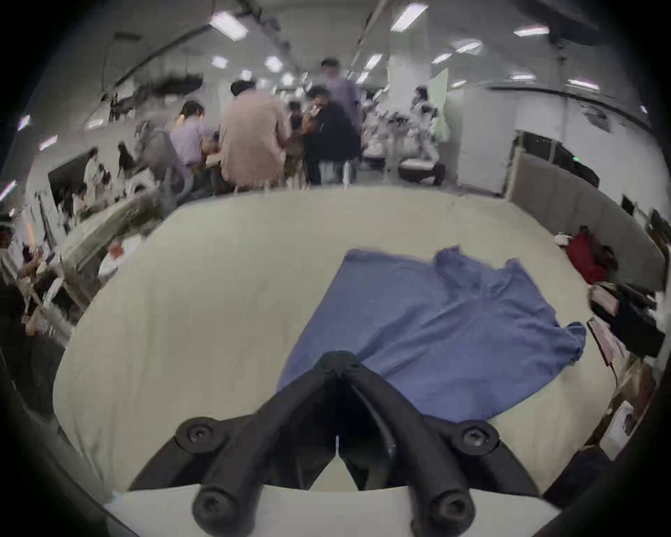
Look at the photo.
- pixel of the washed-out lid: Can't see any washed-out lid.
